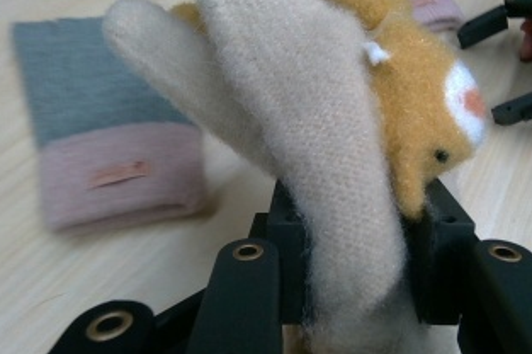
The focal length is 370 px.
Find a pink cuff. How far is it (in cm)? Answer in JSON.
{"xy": [121, 174], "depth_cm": 19.0}
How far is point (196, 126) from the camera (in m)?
0.223
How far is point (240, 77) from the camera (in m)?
0.081
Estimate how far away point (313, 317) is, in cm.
8.5
